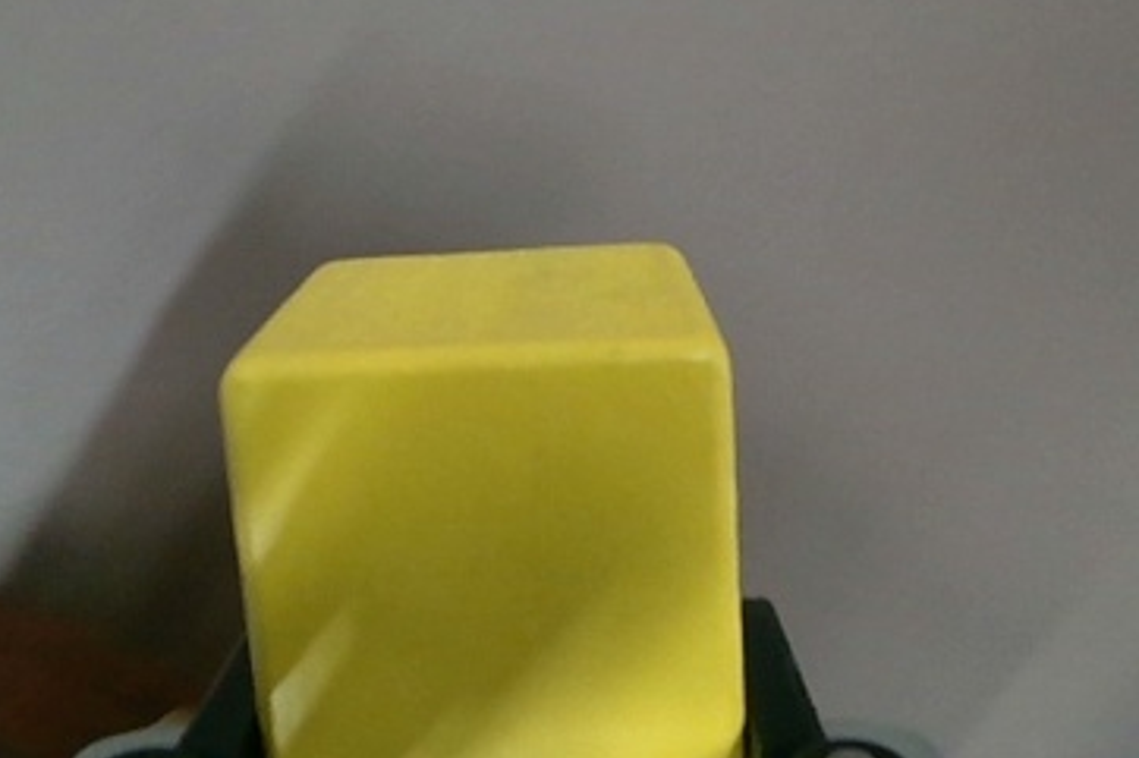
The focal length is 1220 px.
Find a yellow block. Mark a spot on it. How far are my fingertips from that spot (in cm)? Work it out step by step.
Where the fingertips would meet: pixel (519, 655), depth ≈ 16.4 cm
Yellow block: pixel (482, 441), depth ≈ 11.4 cm
Ahead = object depth − fingertip depth = 11.4 − 16.4 = -5.0 cm
Right of the fingertips ≈ 0.0 cm
Down from the fingertips ≈ -3.8 cm
Straight-line distance = √(ahead² + right² + down²) = √((-5.0)² + 0.0² + (-3.8)²) = 6.3 cm
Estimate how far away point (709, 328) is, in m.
0.12
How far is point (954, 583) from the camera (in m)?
0.47
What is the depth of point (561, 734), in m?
0.12
